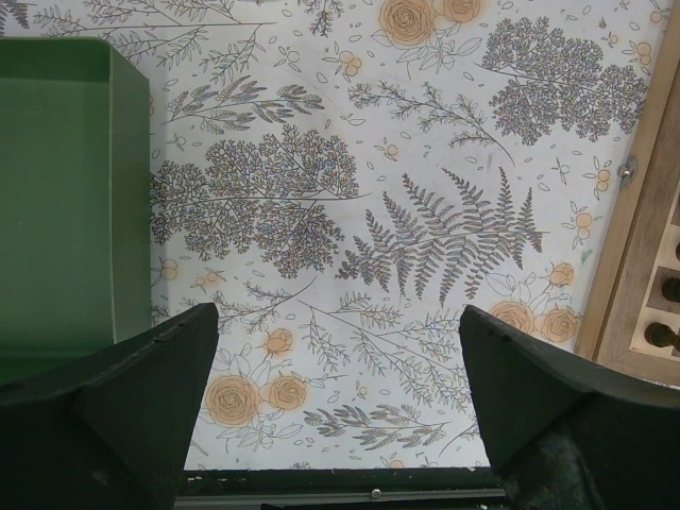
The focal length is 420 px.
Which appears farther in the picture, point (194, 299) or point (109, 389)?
point (194, 299)

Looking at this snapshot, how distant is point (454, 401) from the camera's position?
1.039 feet

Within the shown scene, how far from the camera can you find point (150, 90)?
281mm

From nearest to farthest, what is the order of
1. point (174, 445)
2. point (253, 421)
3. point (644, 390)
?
point (644, 390) < point (174, 445) < point (253, 421)

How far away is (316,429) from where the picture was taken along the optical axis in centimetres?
31.1

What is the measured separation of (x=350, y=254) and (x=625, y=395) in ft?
0.786

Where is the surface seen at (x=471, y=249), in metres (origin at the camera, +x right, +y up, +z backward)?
(0.096, 0.007, -0.307)

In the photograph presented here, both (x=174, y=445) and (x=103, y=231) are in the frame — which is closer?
(x=174, y=445)

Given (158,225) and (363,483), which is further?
(363,483)

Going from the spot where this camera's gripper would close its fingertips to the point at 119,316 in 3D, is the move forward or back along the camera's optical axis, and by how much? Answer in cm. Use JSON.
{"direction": "forward", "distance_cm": 9.1}

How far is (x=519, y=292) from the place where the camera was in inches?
12.31

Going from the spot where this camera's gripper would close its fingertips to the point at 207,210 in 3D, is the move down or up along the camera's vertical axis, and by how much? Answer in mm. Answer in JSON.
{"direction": "up", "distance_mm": 53}

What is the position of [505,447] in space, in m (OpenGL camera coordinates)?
(0.042, -0.049, -0.106)

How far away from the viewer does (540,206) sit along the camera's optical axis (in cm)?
30.8

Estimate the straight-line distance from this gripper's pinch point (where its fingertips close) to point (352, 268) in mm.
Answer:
153

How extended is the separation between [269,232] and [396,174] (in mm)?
100

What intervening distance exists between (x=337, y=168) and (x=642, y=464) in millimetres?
258

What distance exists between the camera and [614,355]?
11.69 inches

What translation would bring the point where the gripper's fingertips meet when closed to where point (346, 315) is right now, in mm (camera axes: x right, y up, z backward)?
(6, -22, -155)

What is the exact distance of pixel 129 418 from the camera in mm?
89

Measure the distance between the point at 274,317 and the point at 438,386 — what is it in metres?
0.135

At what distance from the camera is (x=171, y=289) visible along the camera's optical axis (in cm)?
29.4

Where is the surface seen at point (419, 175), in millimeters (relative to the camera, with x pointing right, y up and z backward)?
(56, 60, -299)

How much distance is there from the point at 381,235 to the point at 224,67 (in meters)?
0.160

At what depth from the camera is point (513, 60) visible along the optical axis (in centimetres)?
29.7

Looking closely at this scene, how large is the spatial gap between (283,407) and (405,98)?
24.2 cm

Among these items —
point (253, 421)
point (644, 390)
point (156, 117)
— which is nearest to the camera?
point (644, 390)
